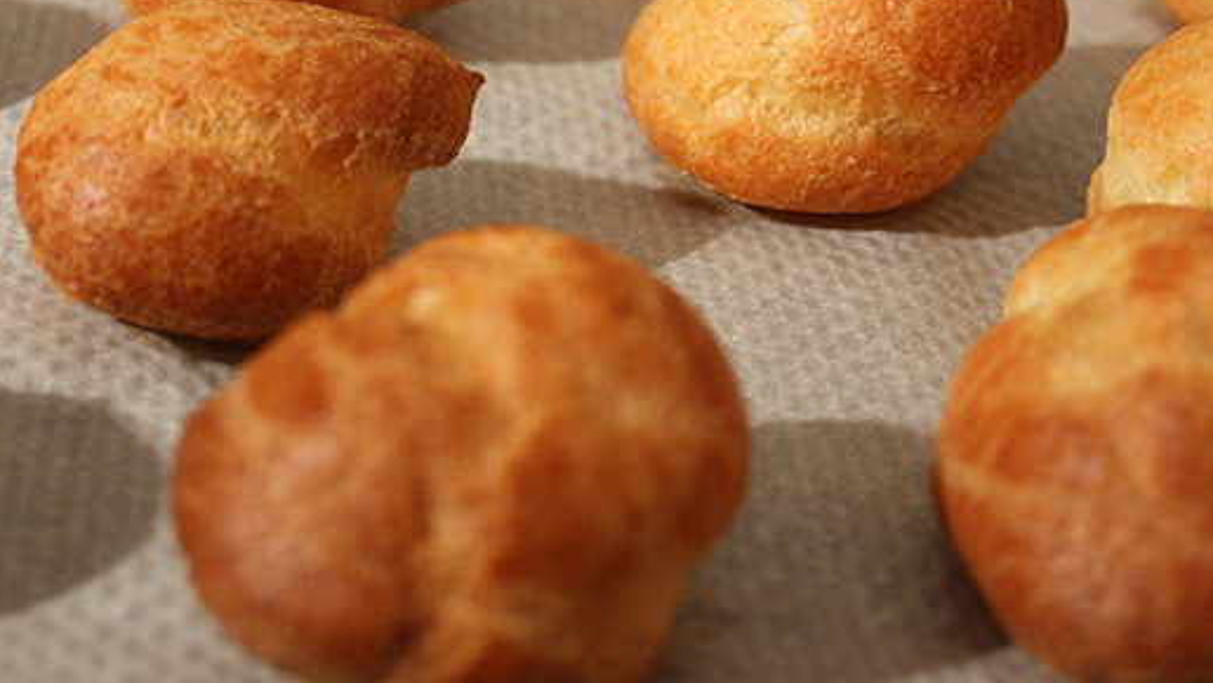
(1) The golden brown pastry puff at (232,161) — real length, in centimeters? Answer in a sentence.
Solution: That's around 4.6cm.
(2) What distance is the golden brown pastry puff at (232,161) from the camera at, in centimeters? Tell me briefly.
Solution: About 24.7cm.
